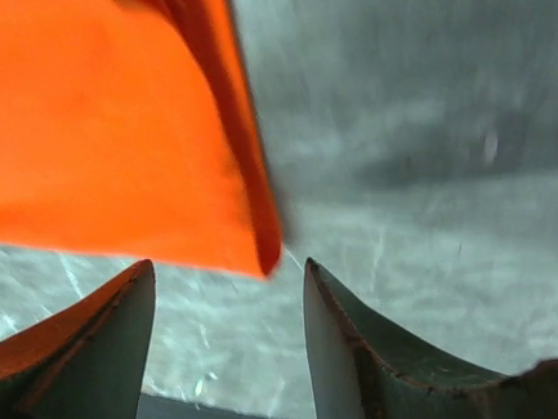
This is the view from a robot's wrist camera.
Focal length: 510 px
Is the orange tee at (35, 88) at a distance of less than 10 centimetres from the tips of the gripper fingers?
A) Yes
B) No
A
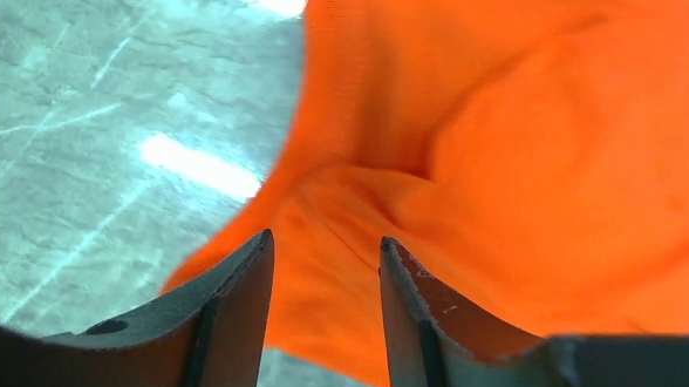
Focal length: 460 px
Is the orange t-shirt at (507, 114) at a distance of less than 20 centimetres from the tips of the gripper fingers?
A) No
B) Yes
B
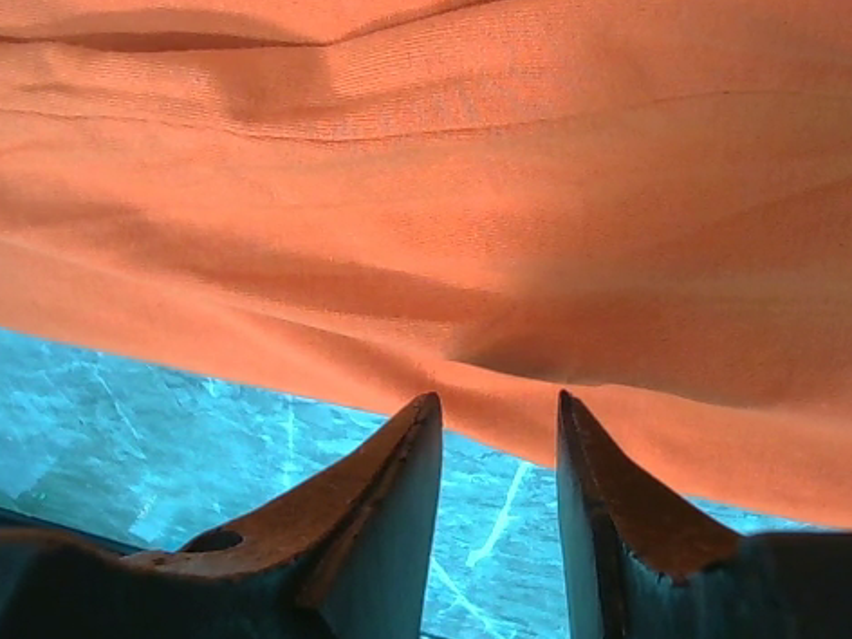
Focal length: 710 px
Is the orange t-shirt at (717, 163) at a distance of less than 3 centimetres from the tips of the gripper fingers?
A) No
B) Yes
A
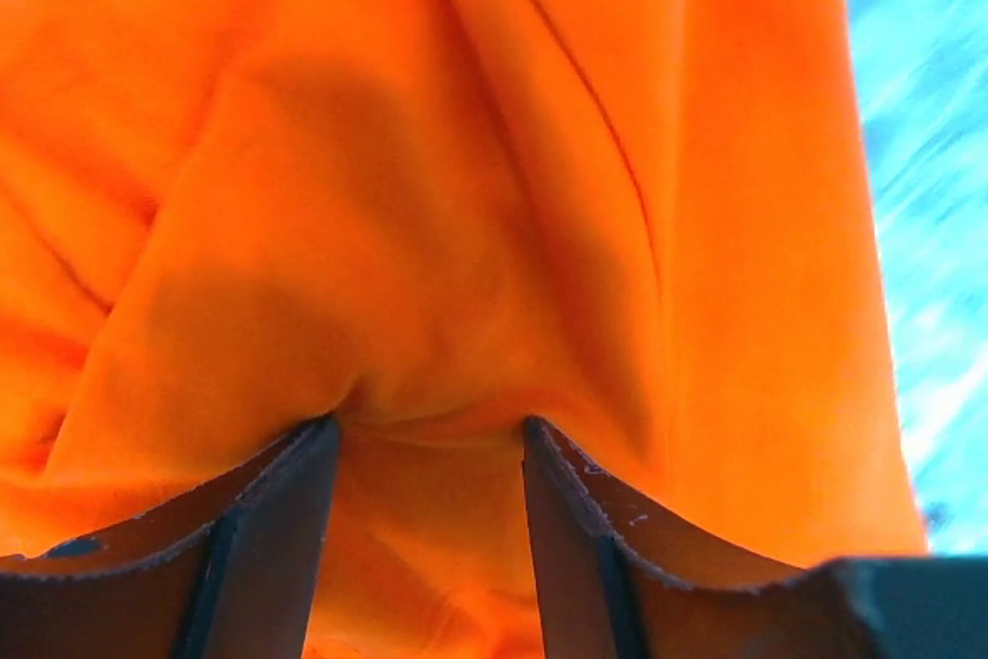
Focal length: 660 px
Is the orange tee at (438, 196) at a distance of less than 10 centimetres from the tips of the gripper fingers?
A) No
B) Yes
B
